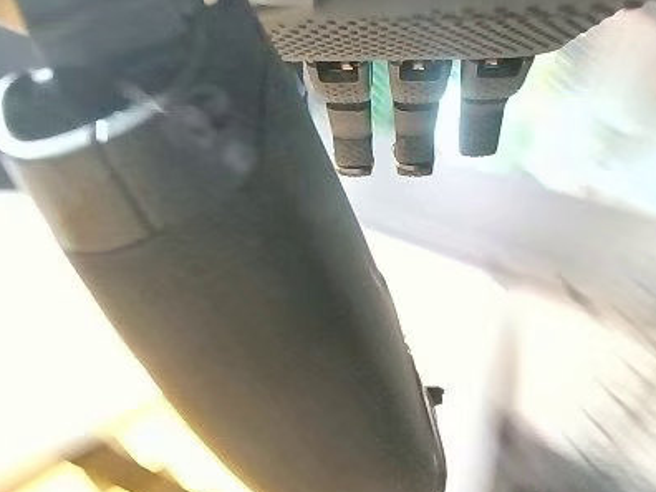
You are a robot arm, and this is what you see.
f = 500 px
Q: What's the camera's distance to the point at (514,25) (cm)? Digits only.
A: 6.7
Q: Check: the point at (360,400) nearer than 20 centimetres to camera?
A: Yes.
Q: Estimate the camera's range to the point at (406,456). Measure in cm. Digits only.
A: 7.7
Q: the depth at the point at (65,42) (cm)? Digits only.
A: 4.7
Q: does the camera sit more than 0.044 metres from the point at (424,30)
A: Yes.
